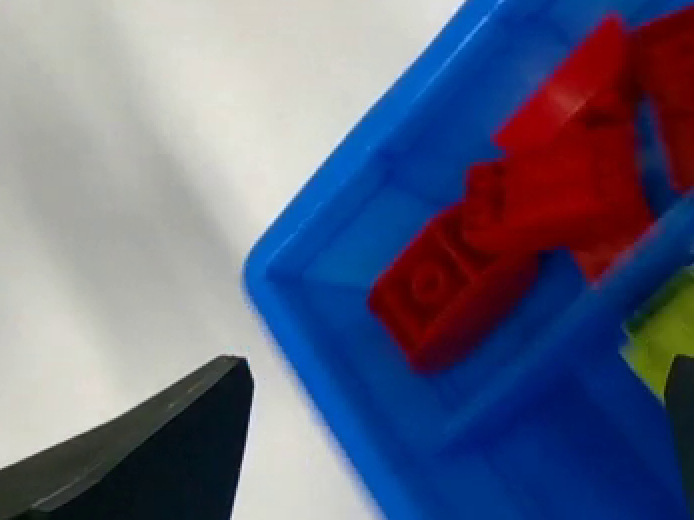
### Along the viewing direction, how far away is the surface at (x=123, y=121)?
The surface at (x=123, y=121) sits about 48.4 centimetres away.

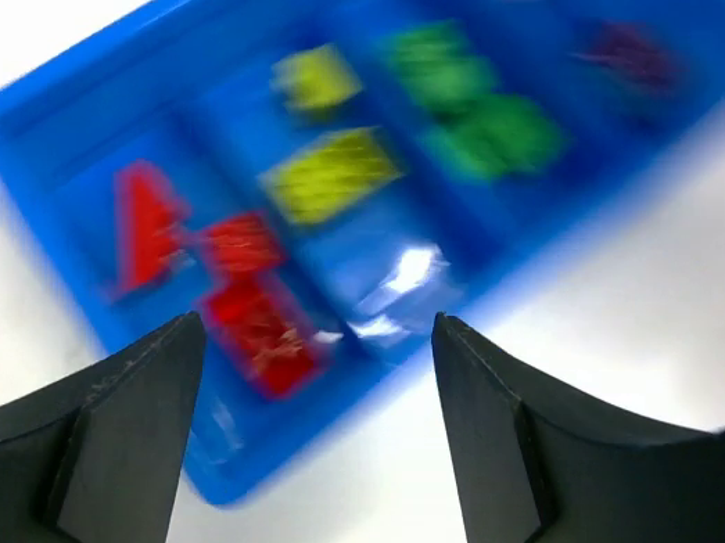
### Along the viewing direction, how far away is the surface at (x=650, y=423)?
The surface at (x=650, y=423) sits about 7.6 centimetres away.

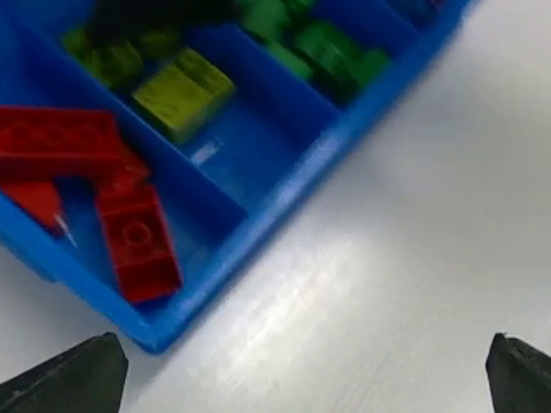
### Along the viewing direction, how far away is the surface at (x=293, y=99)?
The surface at (x=293, y=99) sits about 39.6 centimetres away.

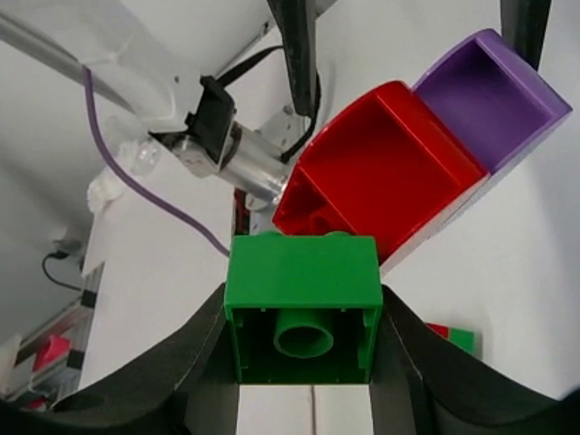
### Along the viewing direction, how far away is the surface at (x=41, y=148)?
The surface at (x=41, y=148) sits about 119.9 centimetres away.

